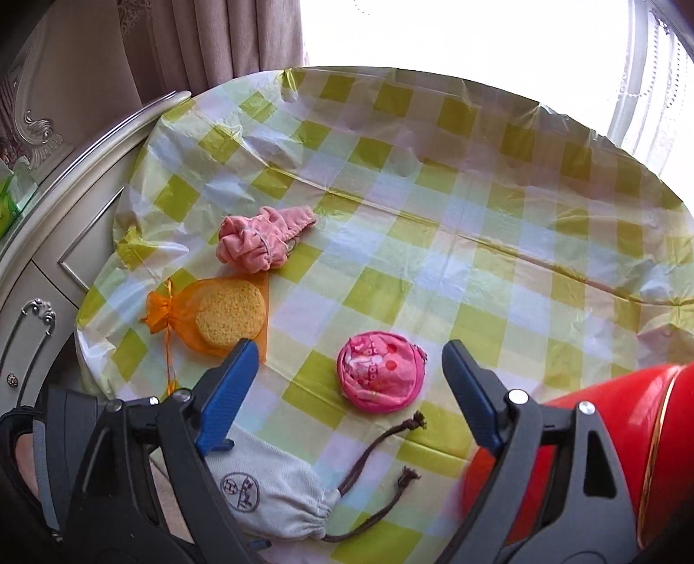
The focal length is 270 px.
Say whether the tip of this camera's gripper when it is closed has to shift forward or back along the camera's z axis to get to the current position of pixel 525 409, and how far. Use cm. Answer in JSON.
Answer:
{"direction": "back", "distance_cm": 6.8}

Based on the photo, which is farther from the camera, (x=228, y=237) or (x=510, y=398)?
(x=228, y=237)

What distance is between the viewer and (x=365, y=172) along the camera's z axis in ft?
1.294

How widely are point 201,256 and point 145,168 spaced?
16.2 centimetres

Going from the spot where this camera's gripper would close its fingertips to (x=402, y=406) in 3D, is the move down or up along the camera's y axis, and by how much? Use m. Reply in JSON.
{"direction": "down", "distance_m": 0.074}

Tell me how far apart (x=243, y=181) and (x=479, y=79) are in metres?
0.449

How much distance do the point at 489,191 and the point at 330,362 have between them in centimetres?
32.7

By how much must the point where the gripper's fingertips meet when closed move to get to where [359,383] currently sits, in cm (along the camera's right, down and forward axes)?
(0.6, 5.5, 7.1)

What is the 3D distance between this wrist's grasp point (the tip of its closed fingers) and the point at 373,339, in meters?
0.098

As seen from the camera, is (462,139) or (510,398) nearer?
(510,398)

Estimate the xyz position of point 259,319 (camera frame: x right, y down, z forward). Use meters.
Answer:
(-0.090, 0.050, 0.250)

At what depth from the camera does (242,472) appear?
0.138 metres

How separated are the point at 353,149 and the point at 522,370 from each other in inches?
15.49

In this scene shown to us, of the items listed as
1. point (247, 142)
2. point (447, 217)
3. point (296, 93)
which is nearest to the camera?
point (447, 217)

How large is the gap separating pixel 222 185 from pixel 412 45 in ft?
1.393

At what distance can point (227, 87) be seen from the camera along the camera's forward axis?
1.126 feet

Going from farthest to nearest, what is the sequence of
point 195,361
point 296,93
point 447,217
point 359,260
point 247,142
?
1. point 296,93
2. point 247,142
3. point 447,217
4. point 359,260
5. point 195,361

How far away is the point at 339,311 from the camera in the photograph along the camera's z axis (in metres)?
0.267

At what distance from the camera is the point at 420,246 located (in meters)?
0.315

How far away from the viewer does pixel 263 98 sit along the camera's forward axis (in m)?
0.398

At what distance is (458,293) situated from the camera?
0.270 m

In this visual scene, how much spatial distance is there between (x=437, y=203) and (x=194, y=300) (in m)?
0.335

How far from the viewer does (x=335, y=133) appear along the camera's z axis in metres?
0.417

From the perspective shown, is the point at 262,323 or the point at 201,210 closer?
the point at 262,323

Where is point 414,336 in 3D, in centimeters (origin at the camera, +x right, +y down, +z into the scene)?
(6.0, 6.4, 24.4)

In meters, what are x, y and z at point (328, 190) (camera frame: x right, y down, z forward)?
(-0.033, -0.119, 0.385)

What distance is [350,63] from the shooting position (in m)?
0.420
